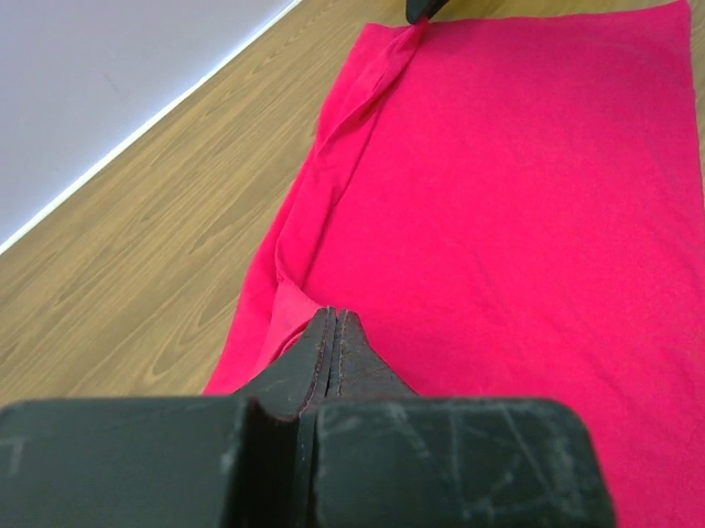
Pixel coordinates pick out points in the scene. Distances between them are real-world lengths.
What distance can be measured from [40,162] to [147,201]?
0.517 feet

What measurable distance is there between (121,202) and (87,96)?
0.150m

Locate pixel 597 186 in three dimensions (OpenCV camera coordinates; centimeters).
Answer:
(20.7, -7.2, 36.5)

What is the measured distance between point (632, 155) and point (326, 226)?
0.279m

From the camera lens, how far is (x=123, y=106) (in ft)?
1.874

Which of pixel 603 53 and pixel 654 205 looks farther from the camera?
pixel 603 53

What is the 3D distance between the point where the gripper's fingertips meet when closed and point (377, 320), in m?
0.204

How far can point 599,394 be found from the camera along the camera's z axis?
28.4cm

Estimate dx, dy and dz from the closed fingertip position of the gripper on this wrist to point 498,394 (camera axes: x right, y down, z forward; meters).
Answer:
(0.105, 0.070, 0.149)

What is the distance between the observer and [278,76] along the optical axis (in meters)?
0.576

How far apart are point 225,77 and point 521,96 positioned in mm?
404

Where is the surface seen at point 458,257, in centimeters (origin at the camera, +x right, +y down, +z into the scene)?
(8.7, -1.0, 36.2)

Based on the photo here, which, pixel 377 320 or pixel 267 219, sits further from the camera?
pixel 267 219

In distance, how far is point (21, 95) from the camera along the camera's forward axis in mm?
486

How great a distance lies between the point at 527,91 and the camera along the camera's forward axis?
0.444 m

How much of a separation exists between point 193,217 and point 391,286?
245 mm

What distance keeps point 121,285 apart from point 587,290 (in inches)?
17.11

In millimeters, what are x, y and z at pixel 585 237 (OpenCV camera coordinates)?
(185, -27, 345)

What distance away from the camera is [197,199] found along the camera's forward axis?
0.485 m

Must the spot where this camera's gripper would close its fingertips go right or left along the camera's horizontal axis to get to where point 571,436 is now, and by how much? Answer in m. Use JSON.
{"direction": "right", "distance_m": 0.022}

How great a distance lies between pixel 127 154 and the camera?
56.7 cm

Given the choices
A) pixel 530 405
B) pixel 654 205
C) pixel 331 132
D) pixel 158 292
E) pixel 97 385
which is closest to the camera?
pixel 530 405

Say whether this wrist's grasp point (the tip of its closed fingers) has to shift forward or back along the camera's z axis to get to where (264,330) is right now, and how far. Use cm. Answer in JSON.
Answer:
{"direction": "forward", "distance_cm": 20.4}

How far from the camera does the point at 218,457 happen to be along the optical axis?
34mm

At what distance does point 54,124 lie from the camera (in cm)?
52.3

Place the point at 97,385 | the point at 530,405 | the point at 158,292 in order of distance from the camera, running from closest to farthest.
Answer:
the point at 530,405
the point at 97,385
the point at 158,292
